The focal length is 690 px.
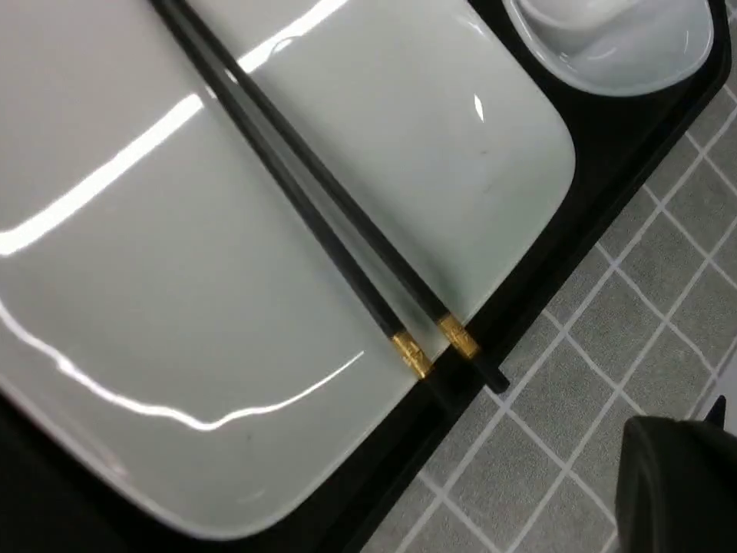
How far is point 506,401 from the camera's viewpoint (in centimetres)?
30.3

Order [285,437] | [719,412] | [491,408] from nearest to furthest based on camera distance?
[285,437], [491,408], [719,412]

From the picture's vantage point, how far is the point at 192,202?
0.868 feet

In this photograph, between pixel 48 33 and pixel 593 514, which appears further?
pixel 593 514

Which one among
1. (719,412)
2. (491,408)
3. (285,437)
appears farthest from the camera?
(719,412)

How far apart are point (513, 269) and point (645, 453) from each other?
0.22 m

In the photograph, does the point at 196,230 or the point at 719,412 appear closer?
the point at 196,230

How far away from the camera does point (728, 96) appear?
0.39 m

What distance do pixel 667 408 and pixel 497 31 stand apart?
0.20 metres

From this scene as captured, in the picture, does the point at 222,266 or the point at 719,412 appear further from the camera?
the point at 719,412

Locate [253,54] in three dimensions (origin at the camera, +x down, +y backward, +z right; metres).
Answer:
(-0.090, -0.286, -0.046)

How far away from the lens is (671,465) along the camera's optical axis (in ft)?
0.30

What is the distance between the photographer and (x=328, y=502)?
25.9 centimetres

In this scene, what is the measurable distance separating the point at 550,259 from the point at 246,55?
0.16m

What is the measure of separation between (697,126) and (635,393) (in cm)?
15.9

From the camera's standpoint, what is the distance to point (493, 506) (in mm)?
290

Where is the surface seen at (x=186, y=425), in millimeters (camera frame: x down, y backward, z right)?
(50, -240, -61)

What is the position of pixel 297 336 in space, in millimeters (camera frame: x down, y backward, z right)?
(23, -265, -27)

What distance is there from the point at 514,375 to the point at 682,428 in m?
0.20

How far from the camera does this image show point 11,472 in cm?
20.9

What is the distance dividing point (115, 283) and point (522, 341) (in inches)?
6.81

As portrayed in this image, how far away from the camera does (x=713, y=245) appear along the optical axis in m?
0.36

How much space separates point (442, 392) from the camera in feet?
0.88
